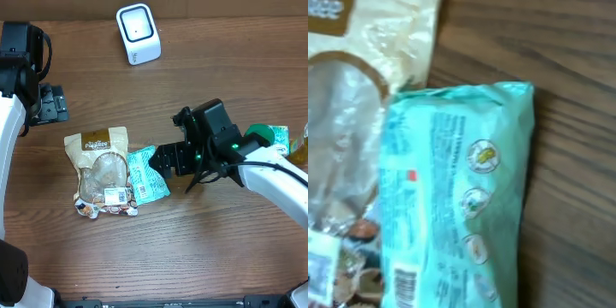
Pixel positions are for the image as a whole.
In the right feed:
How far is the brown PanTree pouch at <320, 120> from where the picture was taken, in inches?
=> 8.1 in.
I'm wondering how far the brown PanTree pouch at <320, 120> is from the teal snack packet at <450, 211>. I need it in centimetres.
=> 9.9 cm.
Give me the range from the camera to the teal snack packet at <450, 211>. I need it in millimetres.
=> 149 mm.
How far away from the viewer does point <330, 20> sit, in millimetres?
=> 195 mm.
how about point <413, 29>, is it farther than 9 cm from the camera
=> Yes.
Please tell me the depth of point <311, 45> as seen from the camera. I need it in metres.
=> 0.202 m.
